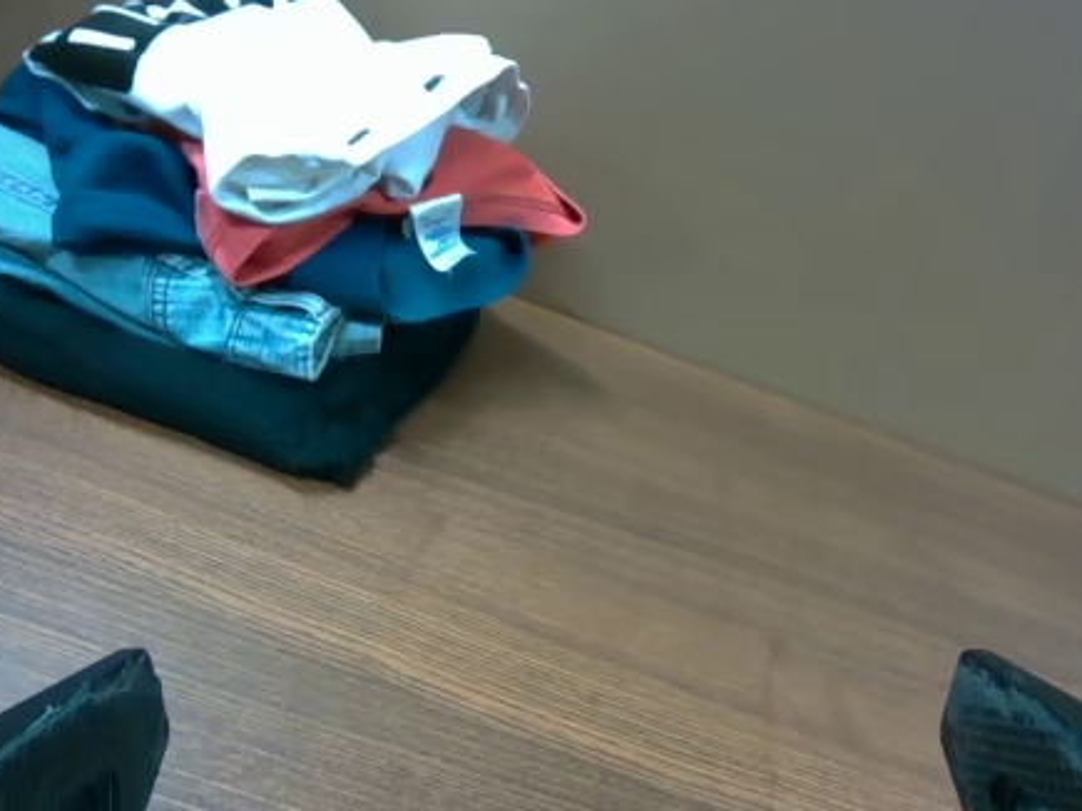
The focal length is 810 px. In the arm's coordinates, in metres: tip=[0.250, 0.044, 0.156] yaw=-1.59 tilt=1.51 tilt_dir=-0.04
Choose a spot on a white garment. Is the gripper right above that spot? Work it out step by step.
White garment: at (302, 93)
Going straight down, the gripper lands: below the picture
Gap right in the picture ≈ -0.120 m
Gap up in the picture ≈ 0.333 m
Picture right, in the arm's axes = (cos(yaw), sin(yaw)) = (cos(-1.59), sin(-1.59)) = (-0.019, -1.000)
Picture up, in the arm's axes = (-sin(yaw), cos(yaw)) = (1.000, -0.019)
Move = gap right · picture right + gap up · picture up = -0.120 · (-0.019, -1.000) + 0.333 · (1.000, -0.019) = (0.335, 0.114) m
Goal = tip + move = (0.250, 0.044) + (0.335, 0.114) = (0.585, 0.158) m
Distance to move = √(0.335² + 0.114²) = 0.354 m
Lined up (within 0.02 m)? 0.354 ≥ 0.02, so no
